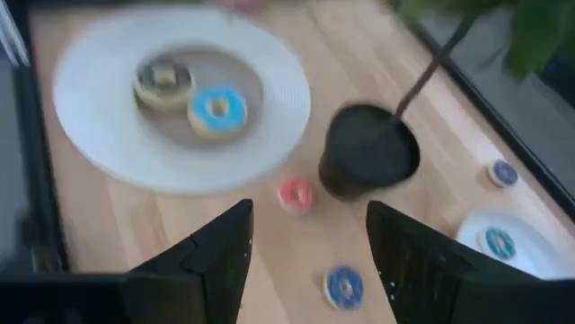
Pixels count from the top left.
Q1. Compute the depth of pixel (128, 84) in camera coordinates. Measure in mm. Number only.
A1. 435

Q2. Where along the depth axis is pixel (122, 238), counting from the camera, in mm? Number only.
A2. 338

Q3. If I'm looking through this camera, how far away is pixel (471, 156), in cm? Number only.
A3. 50.8

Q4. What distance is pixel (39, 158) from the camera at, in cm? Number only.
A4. 35.6

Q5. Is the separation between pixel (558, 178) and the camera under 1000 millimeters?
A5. yes

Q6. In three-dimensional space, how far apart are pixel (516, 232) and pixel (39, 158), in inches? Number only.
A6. 26.0

